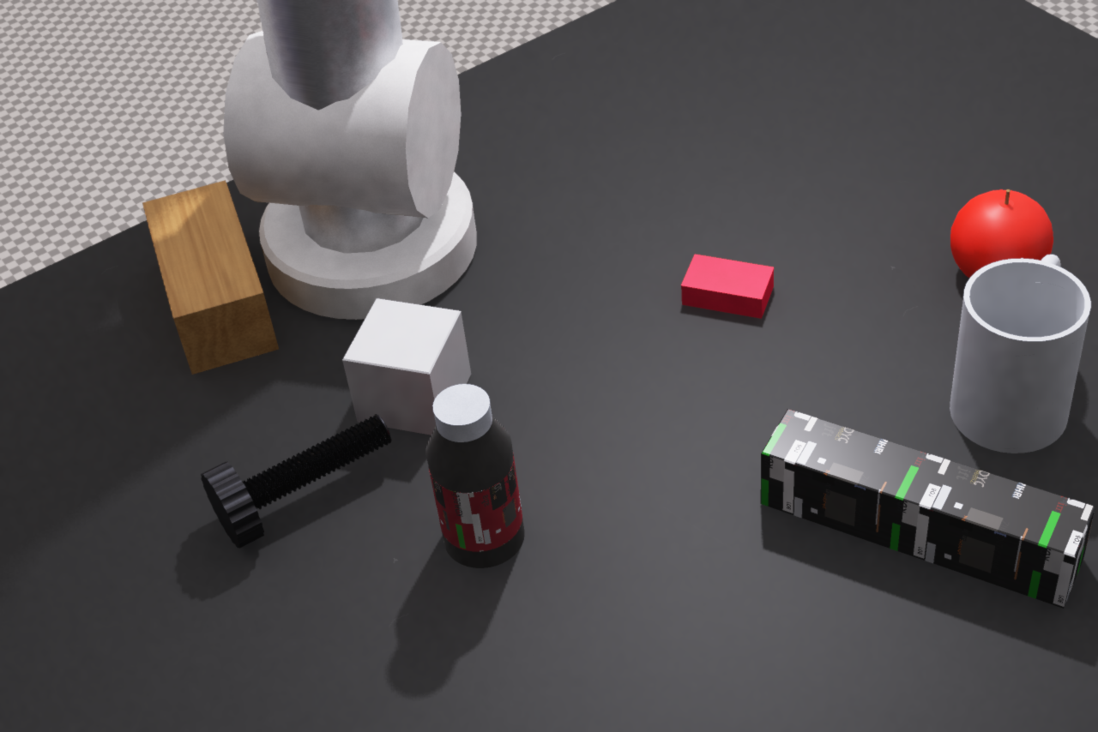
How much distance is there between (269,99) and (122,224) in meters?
1.514

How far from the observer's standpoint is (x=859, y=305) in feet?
3.431

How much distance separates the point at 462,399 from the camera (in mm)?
862

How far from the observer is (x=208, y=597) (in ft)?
3.021

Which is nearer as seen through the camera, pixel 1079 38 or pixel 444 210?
pixel 444 210

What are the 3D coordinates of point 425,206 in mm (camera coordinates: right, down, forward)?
(-78, -101, 1033)

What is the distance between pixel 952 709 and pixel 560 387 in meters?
0.315

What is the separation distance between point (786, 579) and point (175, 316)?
0.409 m

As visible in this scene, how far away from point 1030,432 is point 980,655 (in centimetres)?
14.9

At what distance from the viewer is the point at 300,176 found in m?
1.014

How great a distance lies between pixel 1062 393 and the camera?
0.921 metres

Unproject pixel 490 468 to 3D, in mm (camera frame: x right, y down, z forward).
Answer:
(-31, 54, 868)

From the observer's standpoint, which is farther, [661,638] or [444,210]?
[444,210]

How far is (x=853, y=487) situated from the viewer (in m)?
0.885

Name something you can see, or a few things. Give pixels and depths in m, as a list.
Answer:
- mug (1014,371): 0.902 m
- block (727,285): 1.045 m

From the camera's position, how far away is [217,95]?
8.735ft

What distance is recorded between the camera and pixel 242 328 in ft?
3.413
